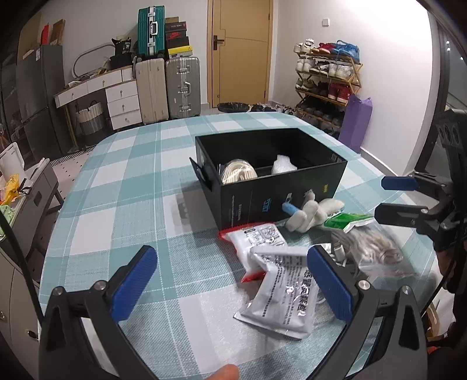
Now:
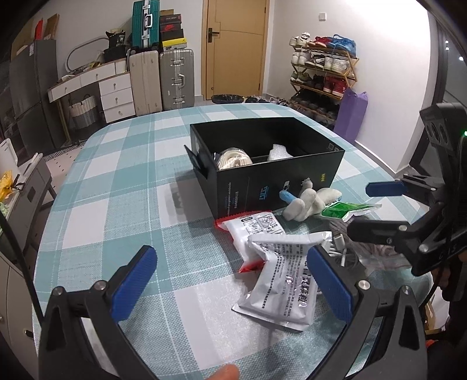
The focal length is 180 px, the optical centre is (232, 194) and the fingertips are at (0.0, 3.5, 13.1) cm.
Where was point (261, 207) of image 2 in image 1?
[264, 219]
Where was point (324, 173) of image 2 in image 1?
[327, 184]
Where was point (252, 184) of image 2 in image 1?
[255, 197]
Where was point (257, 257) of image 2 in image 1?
[259, 268]
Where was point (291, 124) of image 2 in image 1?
[295, 134]
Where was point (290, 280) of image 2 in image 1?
[290, 289]
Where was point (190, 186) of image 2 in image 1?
[195, 197]
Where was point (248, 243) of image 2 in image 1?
[250, 254]
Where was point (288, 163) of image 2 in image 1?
[291, 176]
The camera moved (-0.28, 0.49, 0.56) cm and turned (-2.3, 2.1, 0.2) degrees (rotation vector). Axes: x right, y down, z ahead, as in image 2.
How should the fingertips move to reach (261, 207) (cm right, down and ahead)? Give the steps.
Match in image 1: (264, 219)
Lens distortion: small
With the camera's turn undone = (264, 219) rotated by (2.3, -2.1, -0.2) degrees = (257, 211)
Disparity in x = 257 − 261 = -4 px, too small to triangulate
Estimated depth ≈ 19.8 cm
Right of the camera = (x − centre x) × depth / focal length = (261 − 232) × 19.8 / 180 = 3.2 cm
Down from the camera = (y − centre y) × depth / focal length = (207 − 194) × 19.8 / 180 = 1.4 cm
From the fingertips = (right, down, depth) − fingertips = (3.2, 1.4, 19.8) − (0.0, 3.5, 13.1) = (3.2, -2.1, 6.7) cm
Is that point where the fingertips would close? no
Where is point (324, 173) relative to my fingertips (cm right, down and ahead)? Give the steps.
Match in image 1: (327, 184)
Lens distortion: too large to triangulate
Estimated depth ≈ 20.6 cm
Right of the camera ≈ 11.7 cm
Down from the camera ≈ -2.7 cm
From the fingertips = (right, down, depth) − fingertips = (11.7, -2.7, 20.6) − (0.0, 3.5, 13.1) = (11.7, -6.2, 7.5) cm
Is that point where the fingertips would close? no
